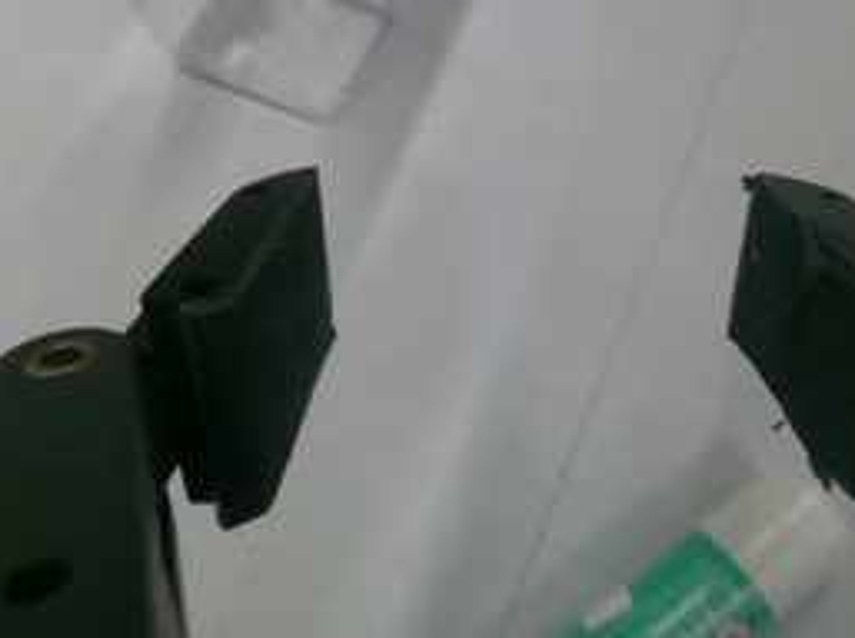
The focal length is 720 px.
[request] To reach the white cap located at (783, 530) from the image centre, should the gripper move away from or towards the image's right edge?
(1) away from
(2) towards
[reply] 2
[request] Which is nearer to bumping into the bottom border of the picture: the white-capped green plastic tube or the white cap located at (783, 530)?
(1) the white-capped green plastic tube
(2) the white cap
[reply] 1
